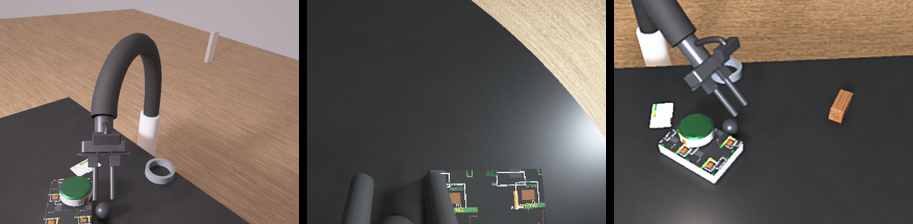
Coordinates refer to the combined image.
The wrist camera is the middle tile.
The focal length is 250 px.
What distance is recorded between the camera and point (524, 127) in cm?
30.3

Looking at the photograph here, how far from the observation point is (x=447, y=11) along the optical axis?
0.364 m

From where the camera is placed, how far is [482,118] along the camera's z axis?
0.295 m

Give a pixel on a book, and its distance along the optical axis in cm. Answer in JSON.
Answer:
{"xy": [495, 219], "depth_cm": 21.6}

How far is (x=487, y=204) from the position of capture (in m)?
0.220

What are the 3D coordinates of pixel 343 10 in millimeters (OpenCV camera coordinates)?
(-156, -155, 328)

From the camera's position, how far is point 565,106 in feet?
1.099

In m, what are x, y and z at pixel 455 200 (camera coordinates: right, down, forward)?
(0.001, 0.078, 0.215)

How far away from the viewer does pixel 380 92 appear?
280 millimetres

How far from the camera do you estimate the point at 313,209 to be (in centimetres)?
20.6

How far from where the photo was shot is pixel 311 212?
0.672 feet
